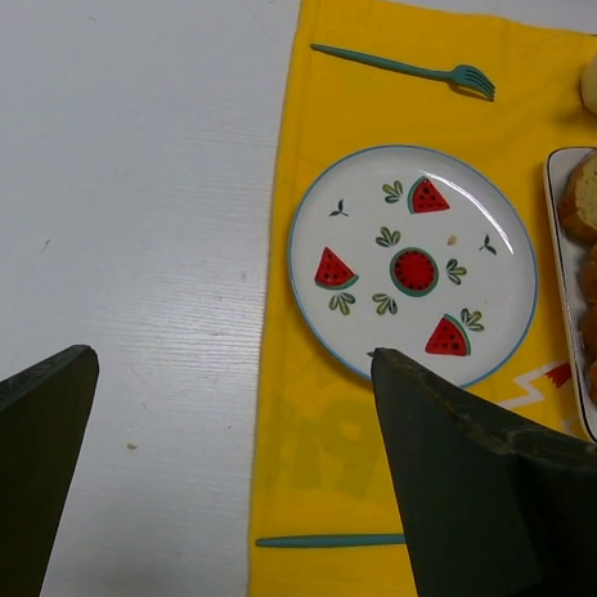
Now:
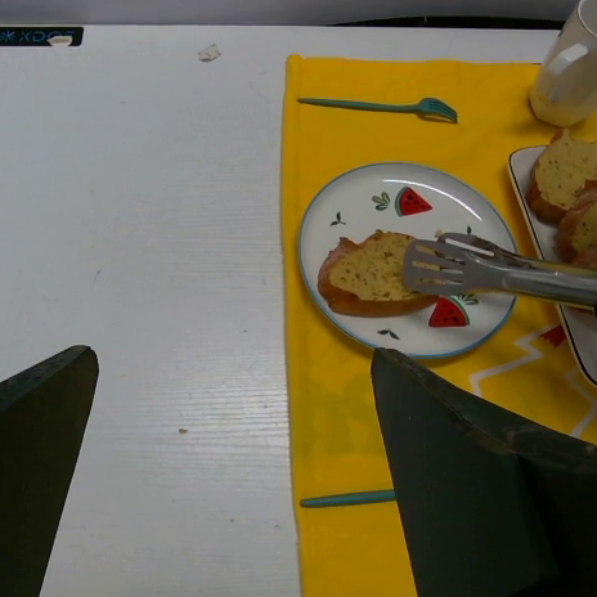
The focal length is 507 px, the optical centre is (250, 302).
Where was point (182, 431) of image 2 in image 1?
[130, 447]
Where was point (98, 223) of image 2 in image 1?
[51, 178]
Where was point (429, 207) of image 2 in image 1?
[446, 206]
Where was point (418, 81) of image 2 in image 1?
[457, 41]
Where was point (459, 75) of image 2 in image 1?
[506, 39]
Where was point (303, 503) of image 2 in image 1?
[258, 543]
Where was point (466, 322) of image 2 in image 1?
[467, 351]
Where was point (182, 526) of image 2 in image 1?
[121, 557]
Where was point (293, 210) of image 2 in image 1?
[289, 190]
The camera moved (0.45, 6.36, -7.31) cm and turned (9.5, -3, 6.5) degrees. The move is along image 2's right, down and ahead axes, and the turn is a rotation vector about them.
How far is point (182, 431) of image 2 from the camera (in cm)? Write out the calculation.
Match in image 1: (130, 447)
Lens distortion: small
Corrected for the turn = (130, 447) rotated by (-9.5, 3, -6.5) degrees = (174, 553)
Disparity in y = 553 - 431 = 122 px
Pixels from centre = 553 - 302 = 251 px
Depth = (focal length · move down - pixels from centre · move ahead) / disparity = (507 · 6.36 - 251 · (-7.31)) / 122 = (3224.52 - (-1834.81)) / 122 = 5059.33 / 122 = 41.5 cm
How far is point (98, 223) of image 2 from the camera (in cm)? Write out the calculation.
Match in image 1: (51, 178)
Lens distortion: small
Corrected for the turn = (51, 178) rotated by (-9.5, 3, -6.5) degrees = (78, 286)
Disparity in y = 286 - 223 = 63 px
Pixels from centre = 286 - 302 = -16 px
Depth = (focal length · move down - pixels from centre · move ahead) / disparity = (507 · 6.36 - (-16) · (-7.31)) / 63 = (3224.52 - 116.96) / 63 = 3107.56 / 63 = 49.3 cm
